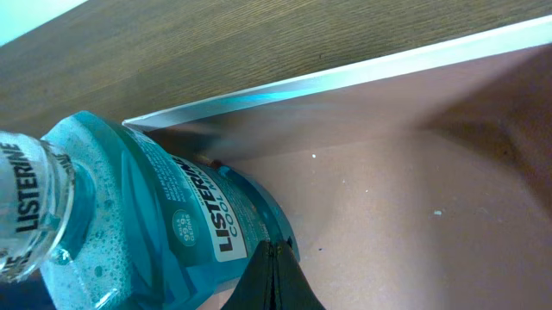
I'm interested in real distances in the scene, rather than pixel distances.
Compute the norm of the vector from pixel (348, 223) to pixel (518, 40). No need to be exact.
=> They're about 124 mm apart.
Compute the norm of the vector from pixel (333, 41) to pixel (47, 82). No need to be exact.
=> They're about 365 mm apart.
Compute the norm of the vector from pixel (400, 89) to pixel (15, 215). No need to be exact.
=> They're about 132 mm apart.
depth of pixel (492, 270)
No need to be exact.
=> Roughly 146 mm from the viewpoint.
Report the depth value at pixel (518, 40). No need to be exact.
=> 91 mm.
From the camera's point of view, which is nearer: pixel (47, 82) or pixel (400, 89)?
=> Looks like pixel (400, 89).
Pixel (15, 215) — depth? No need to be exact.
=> 62 mm, roughly.
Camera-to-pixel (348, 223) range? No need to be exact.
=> The camera is 178 mm from pixel (348, 223).
